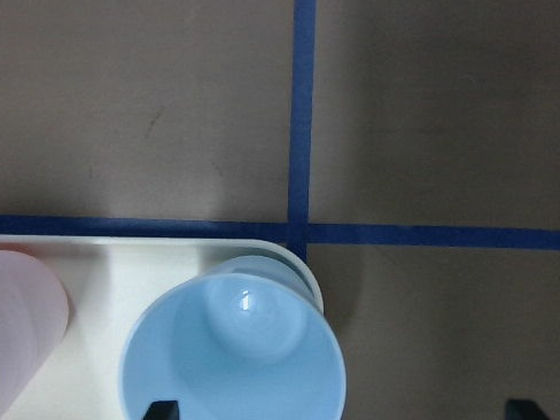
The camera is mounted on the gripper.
distance from camera to the surface at <441, 2> = 243 mm
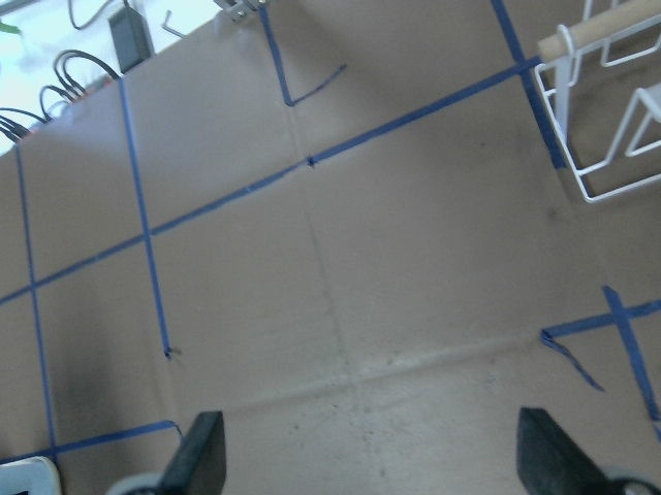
distance from camera to the surface at <145, 341> = 618 mm
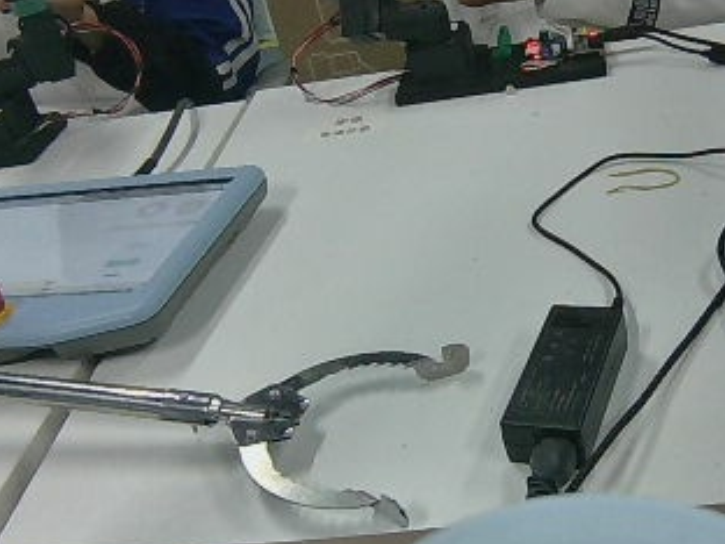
distance from camera to the surface at <596, 445> = 566 mm
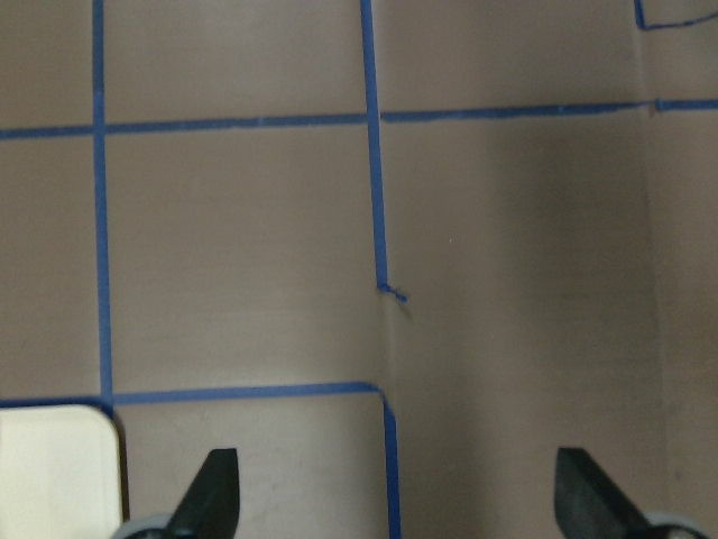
distance from camera to the surface at <600, 46> = 469 mm
